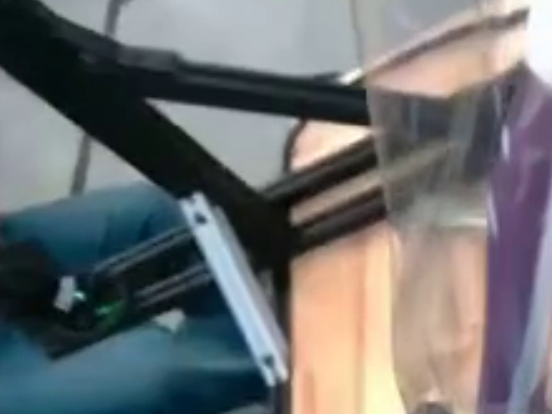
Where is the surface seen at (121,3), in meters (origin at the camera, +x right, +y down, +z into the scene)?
(-0.543, -0.732, 3.210)

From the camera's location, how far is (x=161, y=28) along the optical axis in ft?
9.557

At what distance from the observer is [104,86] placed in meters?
0.542

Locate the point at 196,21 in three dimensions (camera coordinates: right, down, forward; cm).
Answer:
(-23.9, -59.1, 279.3)

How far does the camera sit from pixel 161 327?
1.273 metres

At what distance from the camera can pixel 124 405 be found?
1.204 m

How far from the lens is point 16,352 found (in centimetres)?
124.3

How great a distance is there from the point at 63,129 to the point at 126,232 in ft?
5.918

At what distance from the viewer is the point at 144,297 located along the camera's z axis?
752 mm

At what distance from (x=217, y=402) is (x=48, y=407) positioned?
0.773ft

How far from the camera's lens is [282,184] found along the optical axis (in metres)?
0.706

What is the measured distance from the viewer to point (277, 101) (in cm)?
54.8

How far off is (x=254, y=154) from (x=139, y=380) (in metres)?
0.562

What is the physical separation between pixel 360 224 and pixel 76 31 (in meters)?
0.251

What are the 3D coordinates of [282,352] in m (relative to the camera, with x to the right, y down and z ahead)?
(0.006, 0.112, 0.624)

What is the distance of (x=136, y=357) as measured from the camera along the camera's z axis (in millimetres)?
1213
